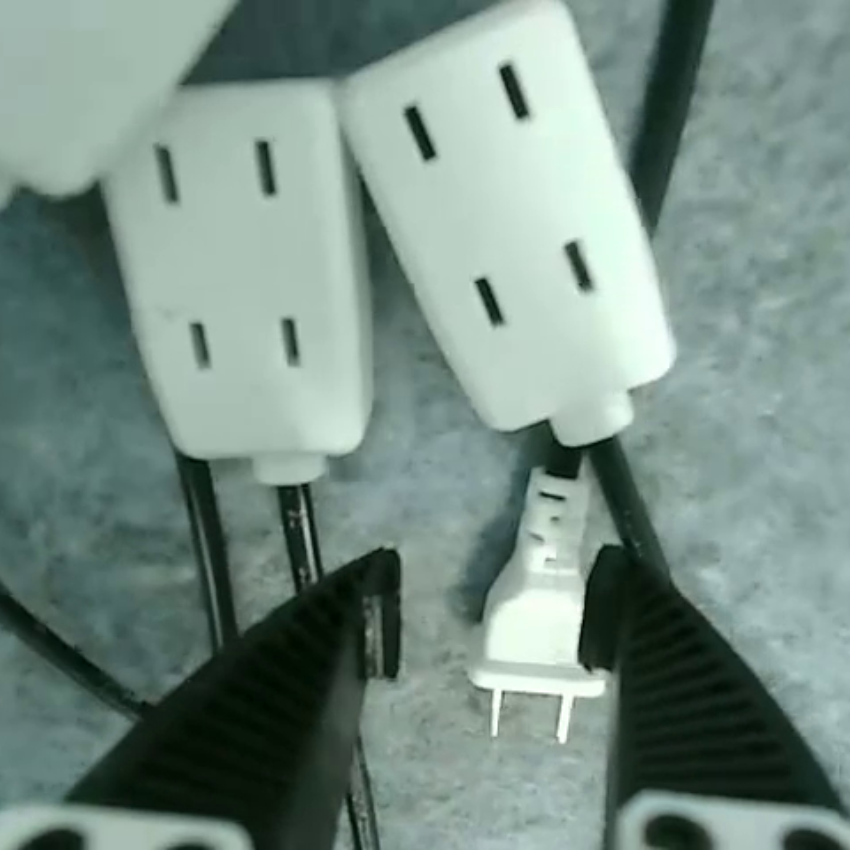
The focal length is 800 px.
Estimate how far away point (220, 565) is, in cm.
13.4
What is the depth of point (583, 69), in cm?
9.0
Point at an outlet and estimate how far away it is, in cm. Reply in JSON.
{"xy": [505, 213], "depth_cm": 9.6}
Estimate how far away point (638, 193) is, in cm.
11.3
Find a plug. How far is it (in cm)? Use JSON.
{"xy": [540, 620], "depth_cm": 13.4}
